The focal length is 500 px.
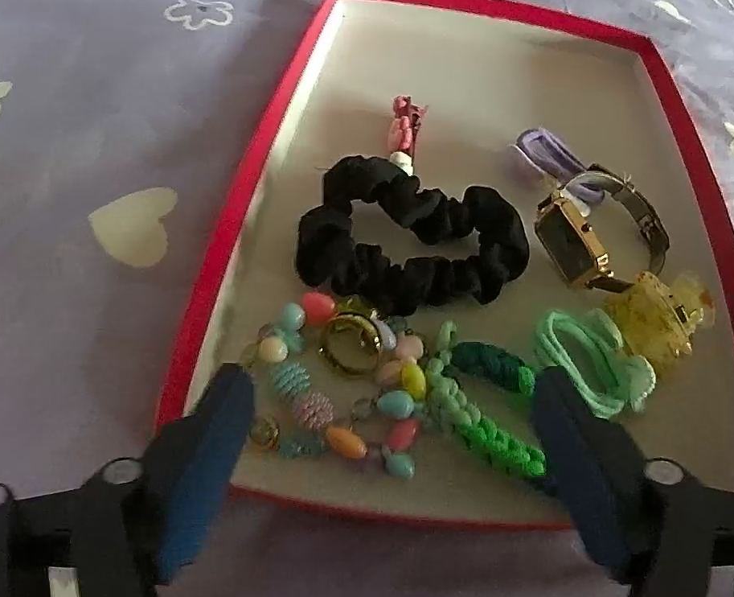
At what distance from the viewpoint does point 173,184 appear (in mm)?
194

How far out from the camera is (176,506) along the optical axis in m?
0.07

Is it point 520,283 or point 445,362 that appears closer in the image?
point 445,362

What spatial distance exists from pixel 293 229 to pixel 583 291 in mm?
121

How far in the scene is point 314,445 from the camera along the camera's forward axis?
15.4cm

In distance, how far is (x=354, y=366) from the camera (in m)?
0.17

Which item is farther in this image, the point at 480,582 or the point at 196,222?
the point at 196,222

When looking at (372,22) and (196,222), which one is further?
(372,22)

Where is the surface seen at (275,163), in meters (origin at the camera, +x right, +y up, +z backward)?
(-0.040, 0.058, -0.208)

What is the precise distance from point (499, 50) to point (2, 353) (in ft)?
1.00

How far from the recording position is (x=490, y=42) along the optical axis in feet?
0.89

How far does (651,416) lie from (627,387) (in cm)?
2.1

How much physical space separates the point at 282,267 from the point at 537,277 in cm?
10.0

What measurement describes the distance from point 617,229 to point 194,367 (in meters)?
0.19

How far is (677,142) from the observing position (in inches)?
8.77

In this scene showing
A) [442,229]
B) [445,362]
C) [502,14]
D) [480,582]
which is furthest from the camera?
[502,14]

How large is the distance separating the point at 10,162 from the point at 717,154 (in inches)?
15.75

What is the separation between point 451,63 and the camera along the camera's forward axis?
26.0cm

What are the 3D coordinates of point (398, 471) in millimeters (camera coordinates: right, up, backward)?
(9, -55, -151)

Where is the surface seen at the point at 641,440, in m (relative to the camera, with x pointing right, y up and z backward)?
(0.099, -0.054, -0.156)

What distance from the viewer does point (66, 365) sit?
0.15 m

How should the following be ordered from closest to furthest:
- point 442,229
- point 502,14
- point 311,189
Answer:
point 442,229 → point 311,189 → point 502,14

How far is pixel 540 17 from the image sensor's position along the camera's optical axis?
0.26 meters
